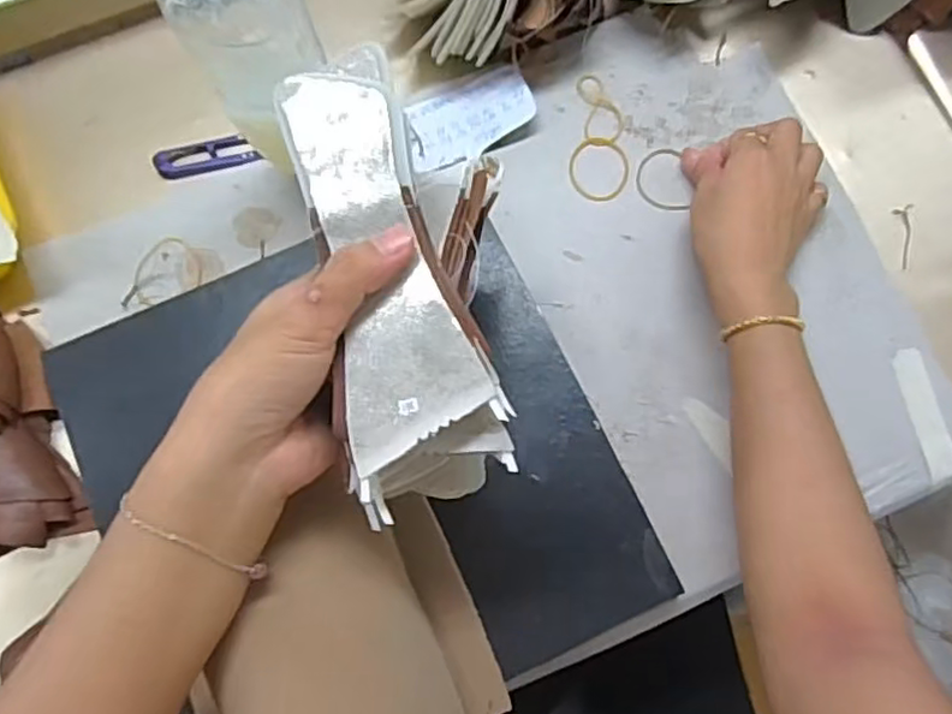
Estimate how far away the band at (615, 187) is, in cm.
52.9
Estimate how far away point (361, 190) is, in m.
0.300
